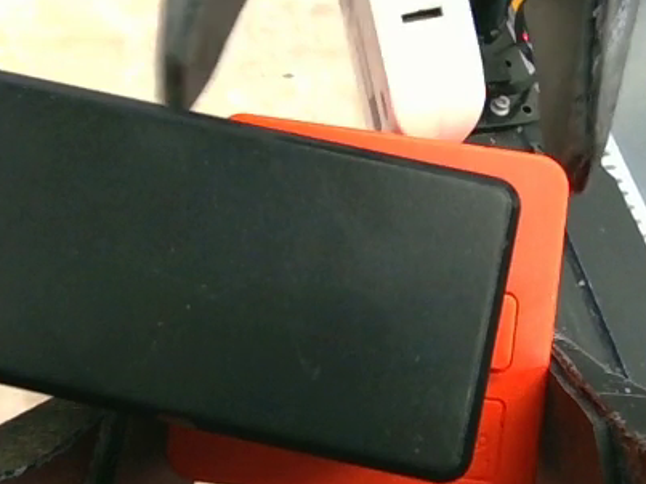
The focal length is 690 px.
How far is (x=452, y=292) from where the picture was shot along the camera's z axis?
0.217ft

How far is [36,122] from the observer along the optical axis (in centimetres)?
6.8

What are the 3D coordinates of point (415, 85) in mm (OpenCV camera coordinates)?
(15, -26, 114)

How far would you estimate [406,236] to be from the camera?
0.067 metres

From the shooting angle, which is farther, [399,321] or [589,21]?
[589,21]

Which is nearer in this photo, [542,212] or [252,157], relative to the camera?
[252,157]

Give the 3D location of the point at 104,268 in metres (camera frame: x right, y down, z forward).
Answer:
(-0.020, 0.002, 0.066)

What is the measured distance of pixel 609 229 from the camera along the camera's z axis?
43.7cm

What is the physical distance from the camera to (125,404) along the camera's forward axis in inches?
2.65

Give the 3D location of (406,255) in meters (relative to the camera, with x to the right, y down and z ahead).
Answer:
(0.008, 0.001, 0.066)

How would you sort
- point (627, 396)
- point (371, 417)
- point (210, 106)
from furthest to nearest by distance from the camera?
point (210, 106)
point (627, 396)
point (371, 417)

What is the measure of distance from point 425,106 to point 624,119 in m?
0.425

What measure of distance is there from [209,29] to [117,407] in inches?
3.21

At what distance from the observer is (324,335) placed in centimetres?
6.5

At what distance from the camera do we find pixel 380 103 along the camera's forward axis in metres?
0.123

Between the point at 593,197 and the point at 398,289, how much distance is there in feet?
1.371

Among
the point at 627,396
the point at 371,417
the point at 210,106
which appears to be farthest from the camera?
the point at 210,106

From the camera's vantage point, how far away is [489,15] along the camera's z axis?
46.6 cm

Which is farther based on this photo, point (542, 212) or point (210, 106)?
point (210, 106)

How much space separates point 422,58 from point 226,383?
7.0cm

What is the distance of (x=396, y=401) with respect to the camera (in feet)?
0.215

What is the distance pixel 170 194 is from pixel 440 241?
0.026m
